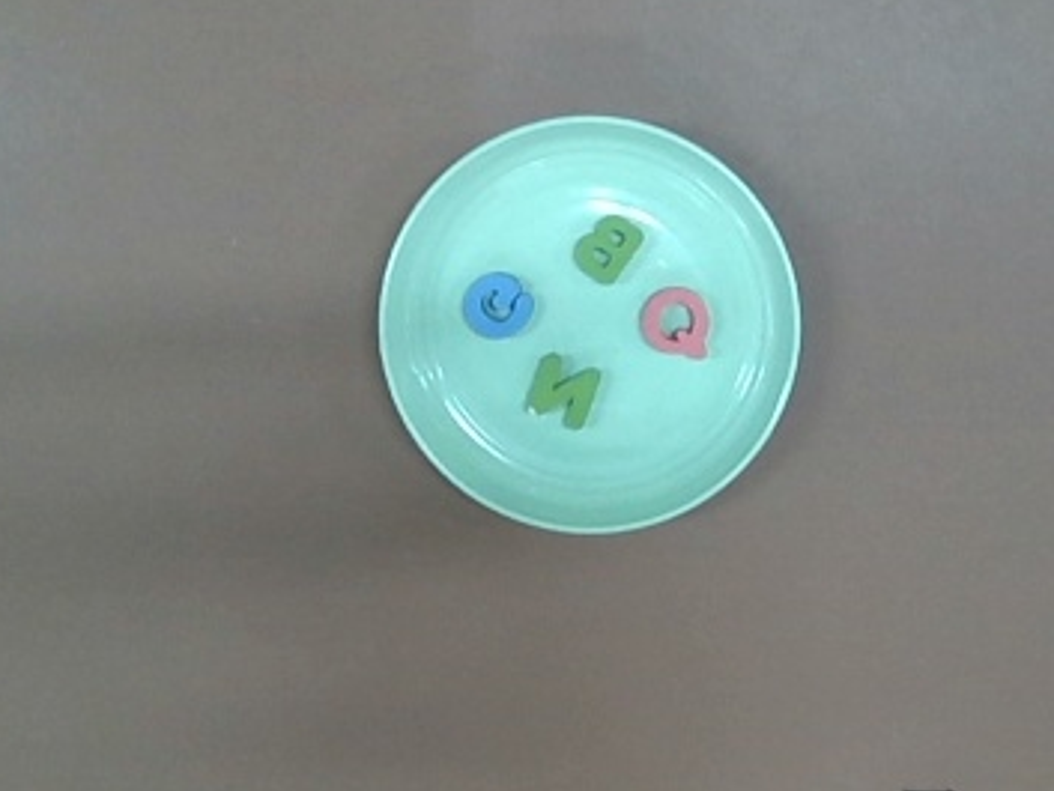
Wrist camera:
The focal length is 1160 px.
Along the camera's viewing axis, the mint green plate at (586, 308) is 56 centimeters out.
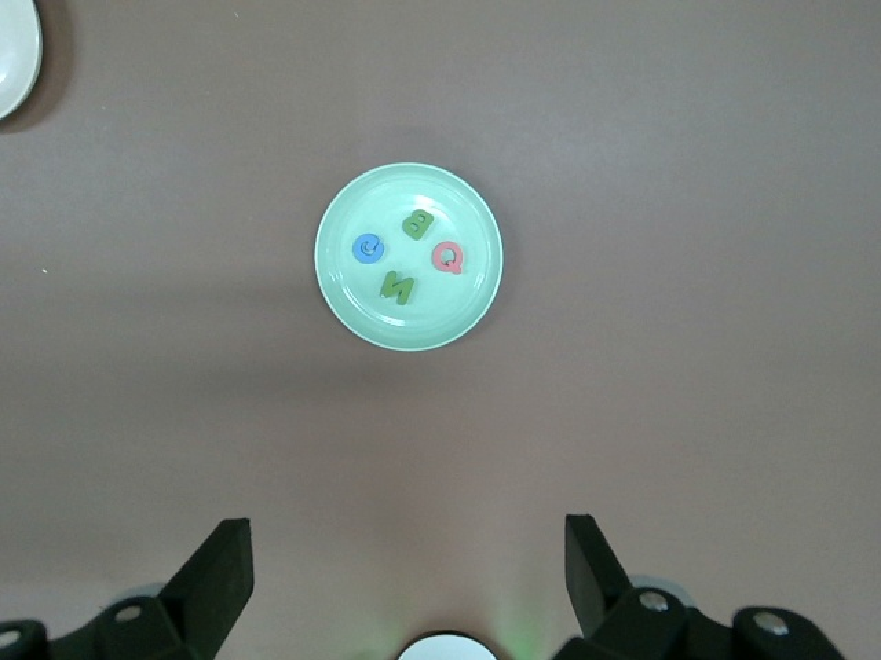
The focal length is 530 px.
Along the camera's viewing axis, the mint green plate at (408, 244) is 58 centimeters out.
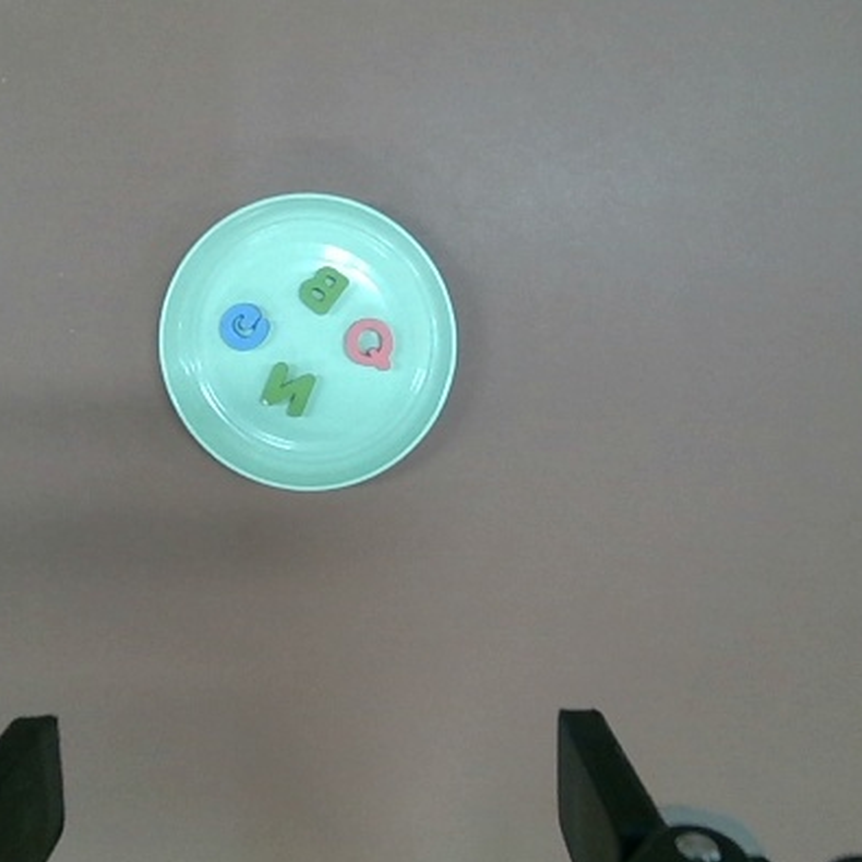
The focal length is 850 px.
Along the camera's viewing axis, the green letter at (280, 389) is 59 centimeters out.
